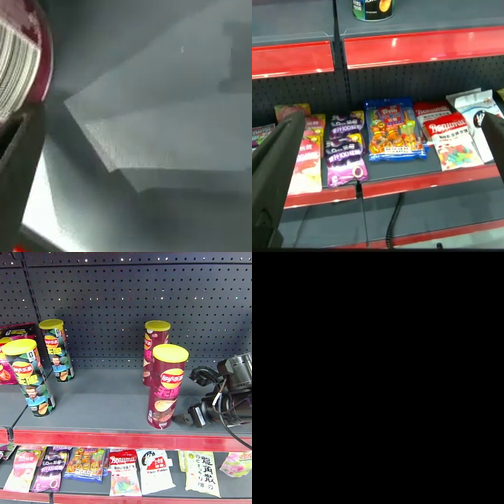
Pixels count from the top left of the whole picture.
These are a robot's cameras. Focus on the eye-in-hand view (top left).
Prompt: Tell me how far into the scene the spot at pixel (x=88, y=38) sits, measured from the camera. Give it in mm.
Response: 144 millimetres

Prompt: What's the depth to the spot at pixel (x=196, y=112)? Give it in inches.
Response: 5.4 inches

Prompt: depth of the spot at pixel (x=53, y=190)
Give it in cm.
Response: 14.7 centimetres

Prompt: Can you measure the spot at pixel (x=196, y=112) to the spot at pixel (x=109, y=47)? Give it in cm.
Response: 3.9 centimetres

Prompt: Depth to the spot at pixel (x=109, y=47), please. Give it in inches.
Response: 5.6 inches

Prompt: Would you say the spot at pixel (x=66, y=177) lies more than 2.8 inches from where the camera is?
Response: yes

